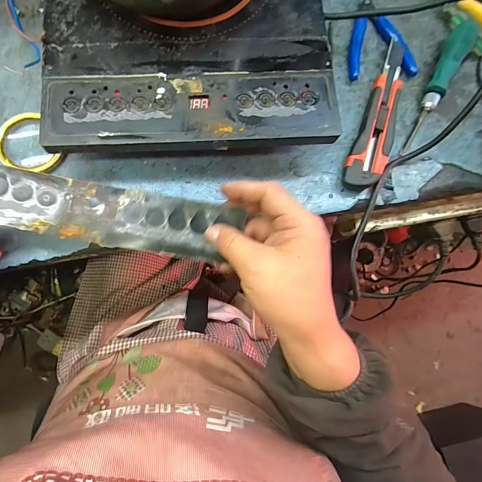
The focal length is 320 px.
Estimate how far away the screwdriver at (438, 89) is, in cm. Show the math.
Opposite edges: (478, 25), (401, 152)
Real size across the view: about 17.0 cm
Apparent size = sqrt((478 - 401)^2 + (152 - 25)^2) = 149 px
Depth = focal length * real size / apparent size = 320 * 17.0 / 149 = 36.5 cm
